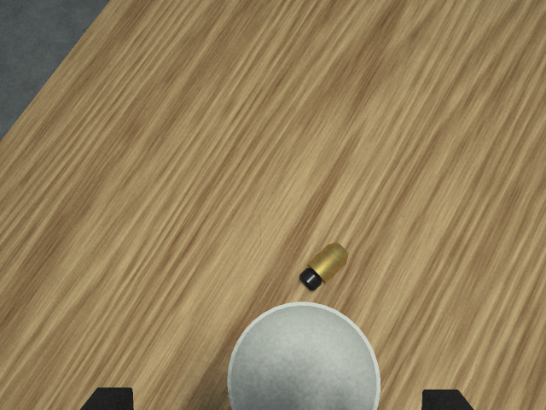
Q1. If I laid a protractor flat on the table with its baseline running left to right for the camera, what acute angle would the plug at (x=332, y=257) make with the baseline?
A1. Approximately 43°

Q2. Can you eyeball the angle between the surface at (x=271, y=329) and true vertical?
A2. Approximately 50°

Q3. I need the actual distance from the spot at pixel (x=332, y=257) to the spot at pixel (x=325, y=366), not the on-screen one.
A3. Approximately 9 centimeters

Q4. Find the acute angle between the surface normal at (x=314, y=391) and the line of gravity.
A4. Approximately 0°

